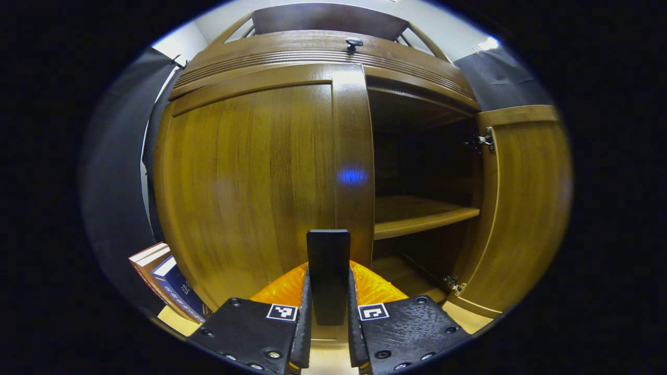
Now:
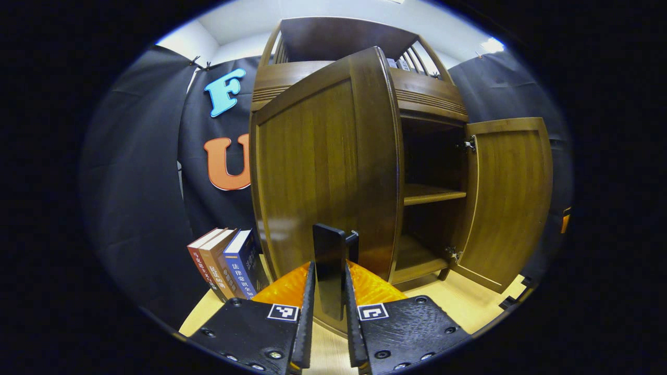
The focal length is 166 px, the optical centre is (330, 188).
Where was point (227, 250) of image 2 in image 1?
[156, 271]
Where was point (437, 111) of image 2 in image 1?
[441, 89]
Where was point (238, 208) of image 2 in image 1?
hidden
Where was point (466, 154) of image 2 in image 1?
[480, 154]
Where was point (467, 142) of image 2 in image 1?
[481, 138]
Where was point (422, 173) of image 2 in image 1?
[417, 181]
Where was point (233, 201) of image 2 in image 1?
hidden
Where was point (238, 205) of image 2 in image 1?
hidden
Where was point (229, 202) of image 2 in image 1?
hidden
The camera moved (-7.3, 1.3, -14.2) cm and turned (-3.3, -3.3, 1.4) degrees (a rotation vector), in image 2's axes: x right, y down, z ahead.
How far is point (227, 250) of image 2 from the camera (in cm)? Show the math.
In image 1: (156, 271)
Lens distortion: too large to triangulate
Depth ≈ 30.8 cm
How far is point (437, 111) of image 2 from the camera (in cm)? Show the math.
In image 1: (441, 89)
Lens distortion: too large to triangulate
Depth ≈ 29.8 cm
